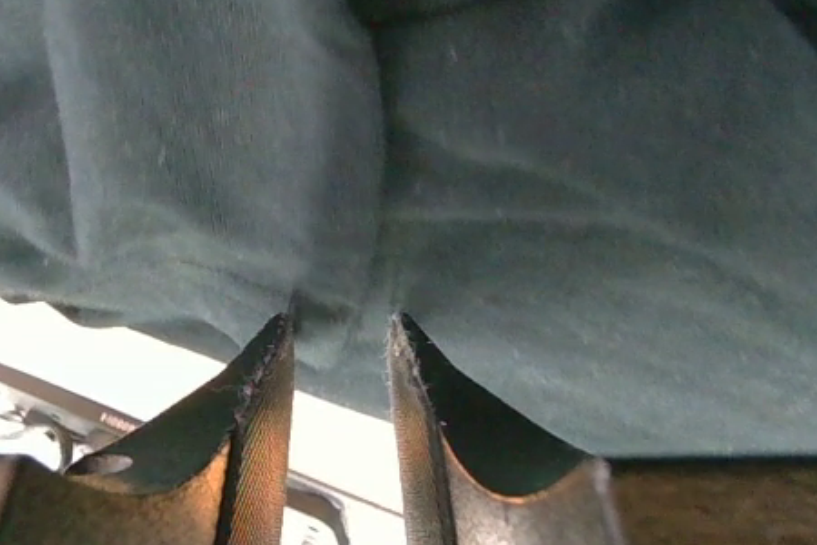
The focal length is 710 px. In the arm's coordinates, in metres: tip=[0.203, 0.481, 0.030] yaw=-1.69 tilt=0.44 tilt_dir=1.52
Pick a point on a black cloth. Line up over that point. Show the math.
Black cloth: pixel (551, 80)
Going straight down, the gripper lands at: (342, 329)
Error right in the image ≈ 0.028 m
Error up in the image ≈ 0.078 m
Image right, in the arm's axes = (cos(yaw), sin(yaw)) = (cos(-1.69), sin(-1.69)) = (-0.119, -0.993)
Image up, in the arm's axes = (-sin(yaw), cos(yaw)) = (0.993, -0.119)
Move = error right · image right + error up · image up = 0.028 · (-0.119, -0.993) + 0.078 · (0.993, -0.119) = (0.074, -0.037) m
Goal = tip + move = (0.203, 0.481) + (0.074, -0.037) = (0.277, 0.444) m
Length of the move = √(0.074² + (-0.037)²) = 0.083 m
Lined up already (within 0.02 m)? 0.083 ≥ 0.02, so no
